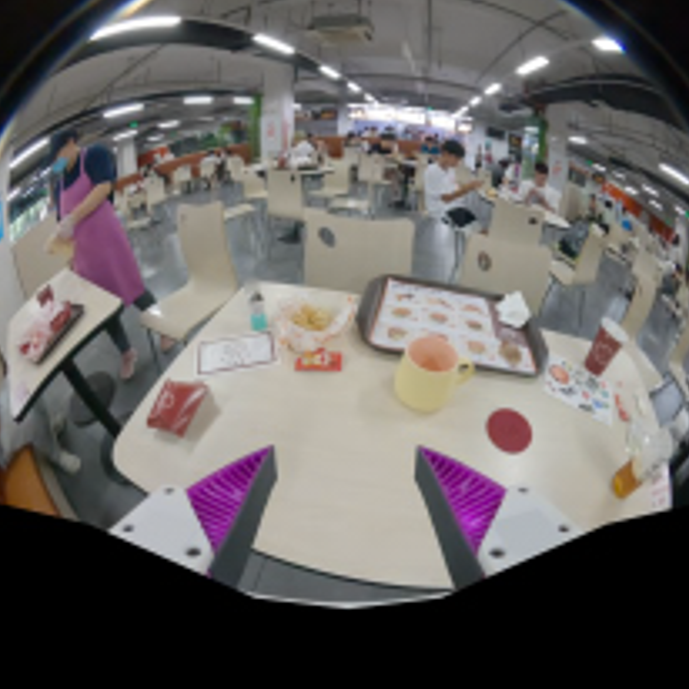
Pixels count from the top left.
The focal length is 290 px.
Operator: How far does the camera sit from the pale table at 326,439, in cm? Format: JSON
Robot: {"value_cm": 41.8}
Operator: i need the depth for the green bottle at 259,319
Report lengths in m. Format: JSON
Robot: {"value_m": 0.582}
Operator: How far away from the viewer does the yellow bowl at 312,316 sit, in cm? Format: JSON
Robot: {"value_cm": 59.1}
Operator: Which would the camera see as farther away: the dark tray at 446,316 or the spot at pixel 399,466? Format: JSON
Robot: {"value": "dark tray at 446,316"}
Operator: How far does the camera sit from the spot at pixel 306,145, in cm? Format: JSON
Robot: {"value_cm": 395.1}
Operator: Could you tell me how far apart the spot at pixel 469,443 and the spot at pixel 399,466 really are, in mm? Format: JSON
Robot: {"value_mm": 121}
